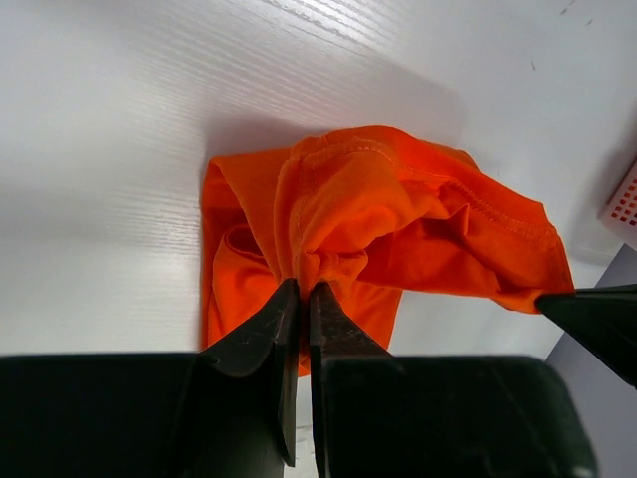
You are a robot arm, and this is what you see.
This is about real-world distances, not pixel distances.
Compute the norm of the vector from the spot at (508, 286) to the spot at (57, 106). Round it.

About 32 cm.

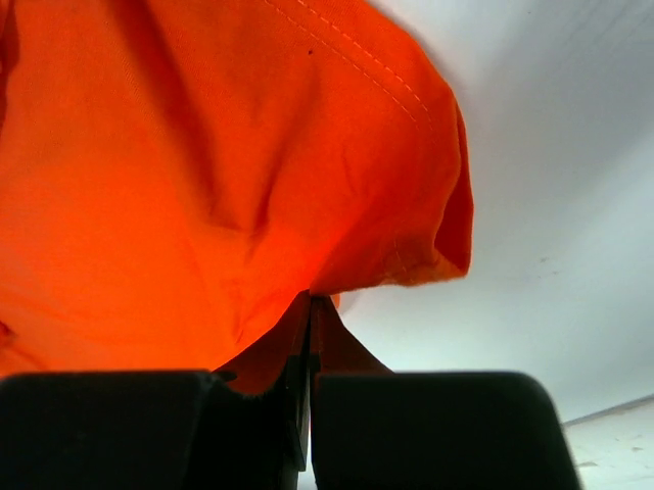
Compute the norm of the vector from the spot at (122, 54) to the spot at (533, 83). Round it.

About 14 cm.

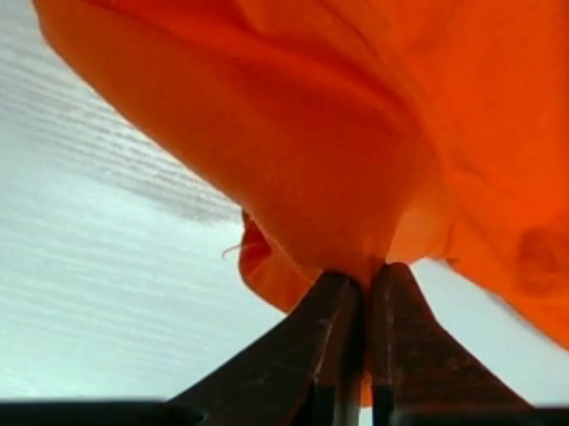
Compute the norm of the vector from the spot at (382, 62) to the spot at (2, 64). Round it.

About 12 cm.

